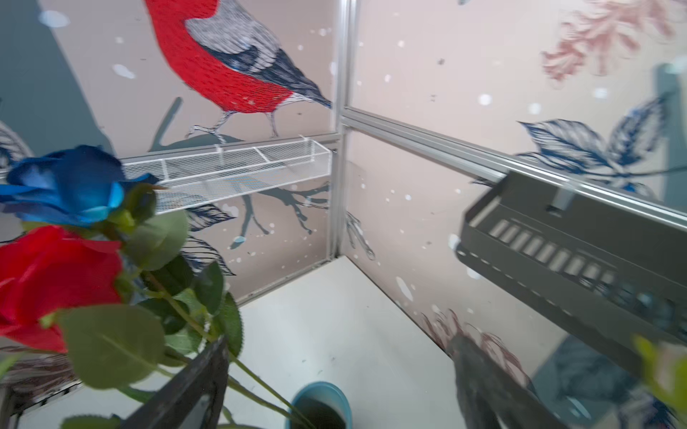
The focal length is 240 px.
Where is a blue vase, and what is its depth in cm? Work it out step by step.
Location: (323, 392)
Opposite edges: (299, 391), (350, 410)
Apparent span = √((350 - 299)² + (410 - 391)²) = 54 px
Actual span ≈ 6.4 cm
Distance from the camera = focal length · actual span / apparent span = 240 · 6.4 / 54 = 28.4 cm
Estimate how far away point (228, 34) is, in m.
0.43
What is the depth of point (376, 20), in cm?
48.9
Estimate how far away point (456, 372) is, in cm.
9.2
